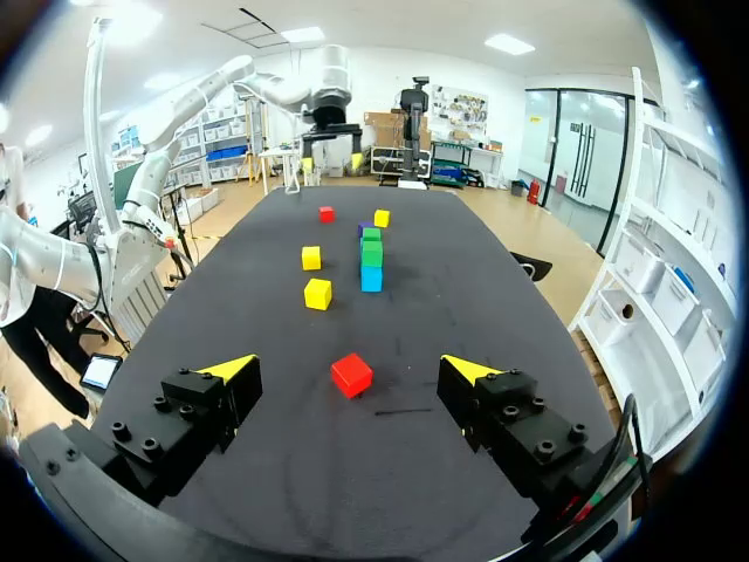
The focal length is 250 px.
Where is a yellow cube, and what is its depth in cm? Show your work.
Position in the image: (318, 292)
Edge pixels: (318, 279), (318, 309)
Apparent size = 309 - 279 = 30 px
Real size ≈ 4.3 cm
Depth = focal length * real size / apparent size = 250 * 4.3 / 30 = 35.8 cm
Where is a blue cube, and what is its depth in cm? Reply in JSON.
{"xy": [370, 274], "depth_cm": 37.1}
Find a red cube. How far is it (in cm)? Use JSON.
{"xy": [352, 374], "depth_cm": 22.7}
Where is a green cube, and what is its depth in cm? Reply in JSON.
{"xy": [370, 246], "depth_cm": 37.8}
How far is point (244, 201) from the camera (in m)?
3.072
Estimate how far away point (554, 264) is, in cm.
193.6
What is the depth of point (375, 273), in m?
0.369
